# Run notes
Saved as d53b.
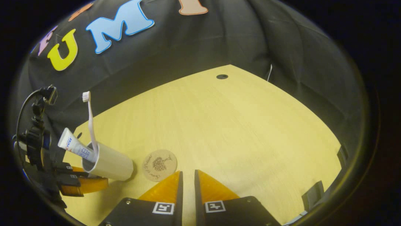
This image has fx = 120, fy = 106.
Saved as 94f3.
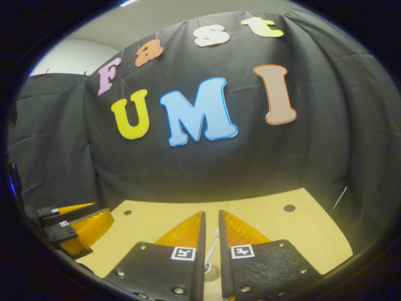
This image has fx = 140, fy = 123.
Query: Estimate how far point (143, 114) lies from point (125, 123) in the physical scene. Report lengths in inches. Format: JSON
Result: {"answer_in": 6.3}
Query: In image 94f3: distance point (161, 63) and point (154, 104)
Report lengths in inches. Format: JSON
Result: {"answer_in": 11.2}
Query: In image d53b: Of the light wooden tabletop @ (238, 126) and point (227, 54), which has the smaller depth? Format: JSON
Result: {"answer": "light wooden tabletop @ (238, 126)"}
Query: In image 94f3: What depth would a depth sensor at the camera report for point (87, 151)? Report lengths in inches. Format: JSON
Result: {"answer_in": 35.4}
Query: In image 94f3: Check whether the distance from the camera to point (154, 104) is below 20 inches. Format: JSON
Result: {"answer": false}
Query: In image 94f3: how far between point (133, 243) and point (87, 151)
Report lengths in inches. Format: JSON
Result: {"answer_in": 37.2}
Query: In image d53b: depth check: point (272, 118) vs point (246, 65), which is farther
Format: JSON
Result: {"answer": "point (246, 65)"}
